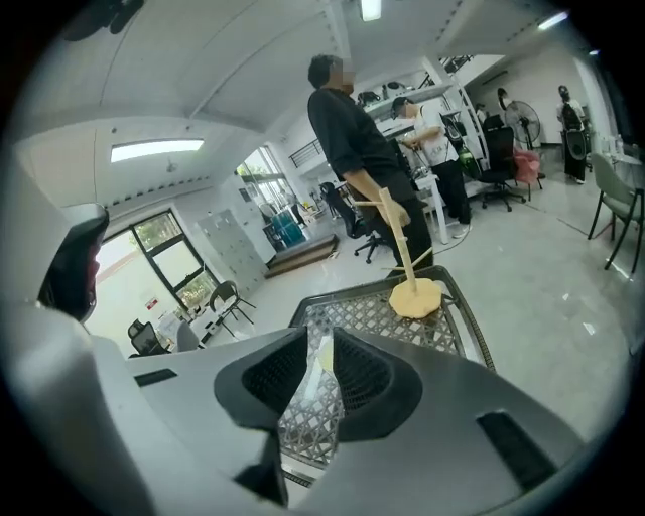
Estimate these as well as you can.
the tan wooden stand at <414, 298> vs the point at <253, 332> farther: the point at <253, 332>
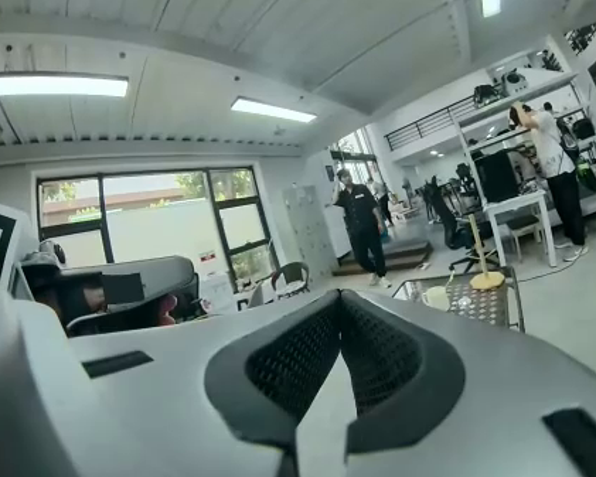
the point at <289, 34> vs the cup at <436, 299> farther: the point at <289, 34>
